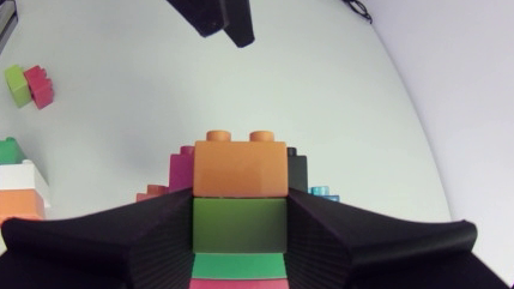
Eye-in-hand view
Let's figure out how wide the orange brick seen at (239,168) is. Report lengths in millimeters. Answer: Approximately 19 millimeters
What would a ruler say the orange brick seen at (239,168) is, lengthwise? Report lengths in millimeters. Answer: Approximately 32 millimeters
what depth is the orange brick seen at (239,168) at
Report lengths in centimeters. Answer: Approximately 9.2 centimeters
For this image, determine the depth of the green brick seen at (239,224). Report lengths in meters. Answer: Approximately 0.088 meters
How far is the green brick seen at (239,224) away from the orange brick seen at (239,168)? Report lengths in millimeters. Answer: Approximately 19 millimeters
